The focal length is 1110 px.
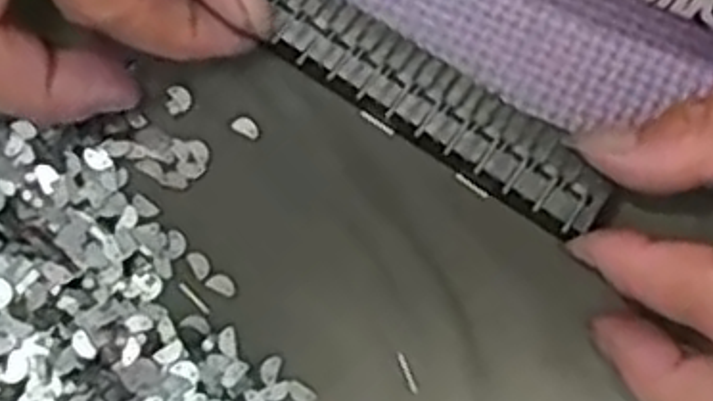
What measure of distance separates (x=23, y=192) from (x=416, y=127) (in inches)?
3.50

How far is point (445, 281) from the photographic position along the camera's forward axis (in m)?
0.25

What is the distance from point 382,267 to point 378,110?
1.42 inches

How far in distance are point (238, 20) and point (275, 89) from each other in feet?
0.07

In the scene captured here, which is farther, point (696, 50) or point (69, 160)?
point (696, 50)

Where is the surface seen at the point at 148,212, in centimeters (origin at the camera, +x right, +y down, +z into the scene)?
(-4.7, 0.3, 25.0)

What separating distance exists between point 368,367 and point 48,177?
8.3 cm

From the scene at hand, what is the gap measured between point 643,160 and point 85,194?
124mm

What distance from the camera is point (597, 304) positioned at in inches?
9.83

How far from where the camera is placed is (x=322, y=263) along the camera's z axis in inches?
9.83

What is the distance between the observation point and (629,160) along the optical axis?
0.799ft

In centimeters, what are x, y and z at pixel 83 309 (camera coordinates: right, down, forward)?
(-5.9, 2.3, 24.0)

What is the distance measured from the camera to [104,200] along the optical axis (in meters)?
0.25

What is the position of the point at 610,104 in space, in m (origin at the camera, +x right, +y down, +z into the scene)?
(0.062, -0.023, 0.271)

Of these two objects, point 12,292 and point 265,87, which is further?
point 265,87

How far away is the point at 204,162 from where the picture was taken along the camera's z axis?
0.835ft

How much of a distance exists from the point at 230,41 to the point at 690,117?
0.335ft

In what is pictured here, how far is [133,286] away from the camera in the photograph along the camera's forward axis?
0.24m

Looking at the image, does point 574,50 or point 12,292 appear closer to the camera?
point 12,292

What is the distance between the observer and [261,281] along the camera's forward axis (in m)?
0.25

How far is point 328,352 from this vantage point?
0.799 ft
